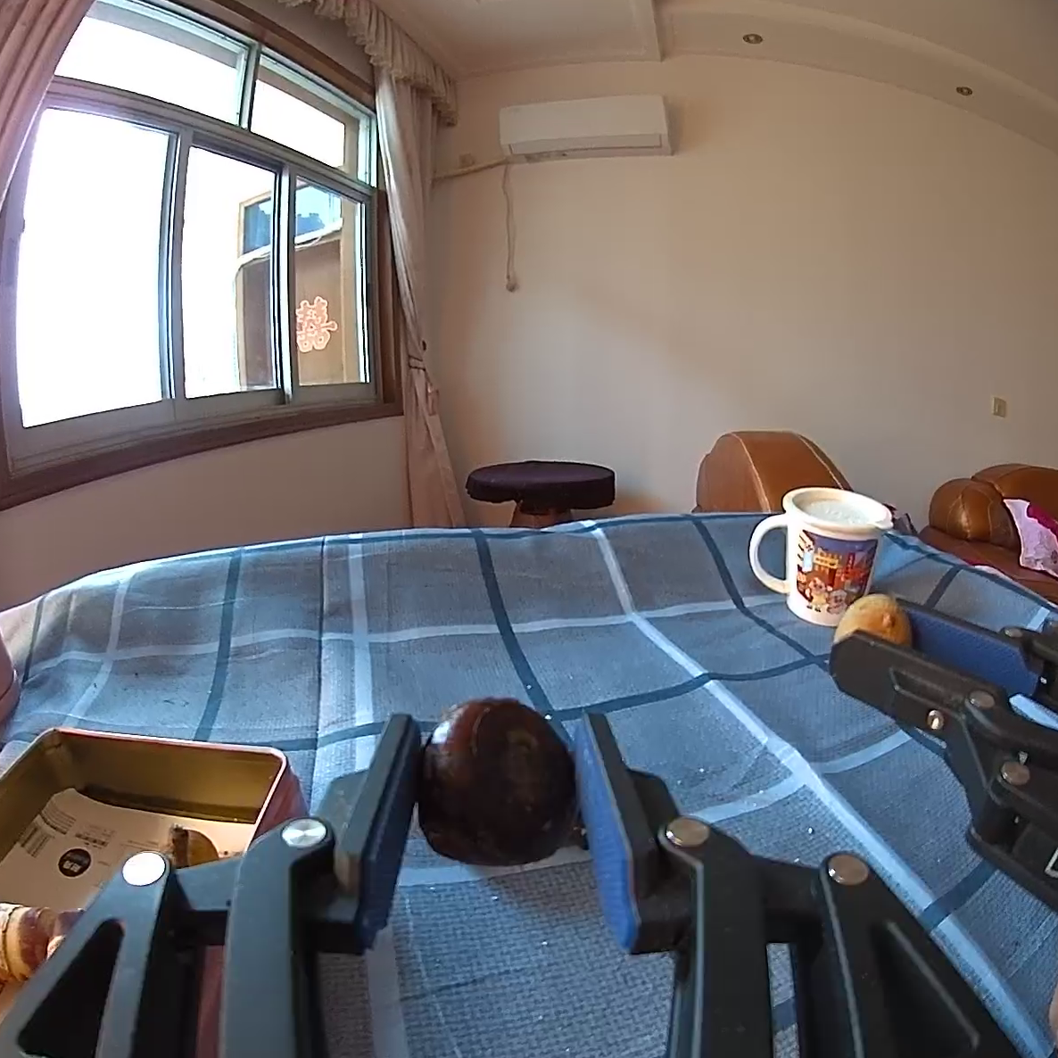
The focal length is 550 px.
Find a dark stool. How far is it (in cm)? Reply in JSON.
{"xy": [541, 490], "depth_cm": 201.8}
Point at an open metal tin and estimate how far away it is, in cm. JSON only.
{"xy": [66, 757], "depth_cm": 20.6}
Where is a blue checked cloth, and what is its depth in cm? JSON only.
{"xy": [512, 606], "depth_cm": 41.3}
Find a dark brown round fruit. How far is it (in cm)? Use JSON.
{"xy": [496, 781], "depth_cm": 10.4}
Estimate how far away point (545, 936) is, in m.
0.167
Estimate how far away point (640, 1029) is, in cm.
12.7
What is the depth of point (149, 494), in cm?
113.6
